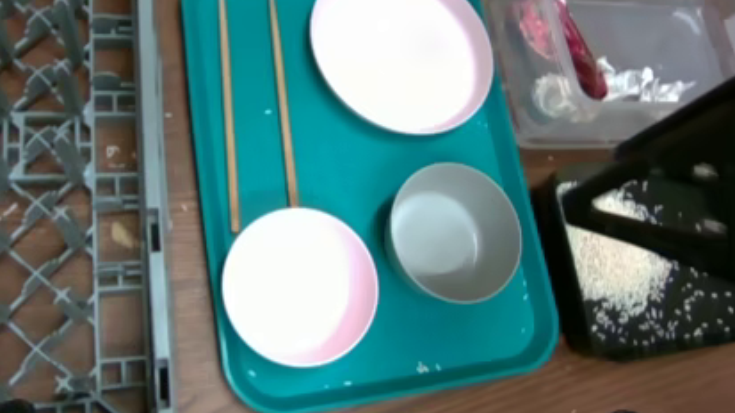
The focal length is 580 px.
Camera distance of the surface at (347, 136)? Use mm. 535 mm.
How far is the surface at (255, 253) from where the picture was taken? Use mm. 441 mm.
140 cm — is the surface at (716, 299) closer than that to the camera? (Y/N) Y.
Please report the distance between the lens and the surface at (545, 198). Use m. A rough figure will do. 0.58 m.
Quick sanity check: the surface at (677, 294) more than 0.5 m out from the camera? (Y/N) Y.
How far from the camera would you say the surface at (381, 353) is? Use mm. 485 mm.
